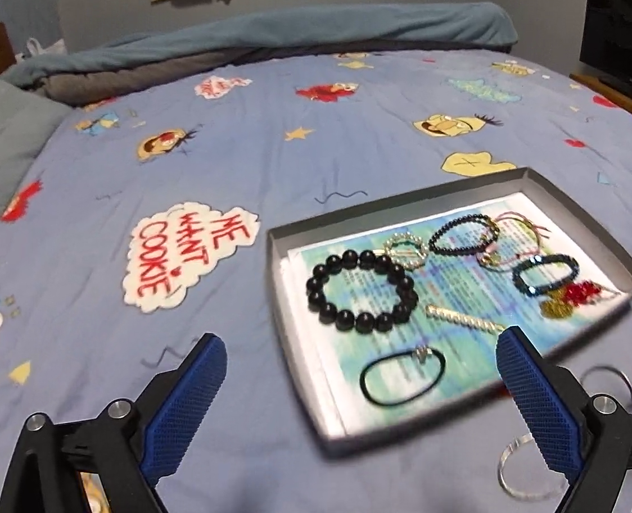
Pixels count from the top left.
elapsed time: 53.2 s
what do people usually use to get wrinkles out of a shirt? a clothes iron
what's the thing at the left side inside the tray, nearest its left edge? a bracelet of big black beads
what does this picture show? a robot gripper over a bed with a shallow box of bracelets resting on a cartoon-print sheet.
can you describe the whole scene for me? a shallow grey tray or box lid full of bracelets and other jewelry sits on a bed with a blue cartoon-print cover. two gripper fingers with blue pads reach in from the bottom, and a couple of silvery rings or bangles lie on the bed at the lower right. a folded blanket is at the back, with part of a dark screen in the top right corner.
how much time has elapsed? 53.2 s
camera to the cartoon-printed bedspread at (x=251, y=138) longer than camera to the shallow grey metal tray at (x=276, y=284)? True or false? true
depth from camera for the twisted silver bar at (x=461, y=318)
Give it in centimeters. 24.3 cm
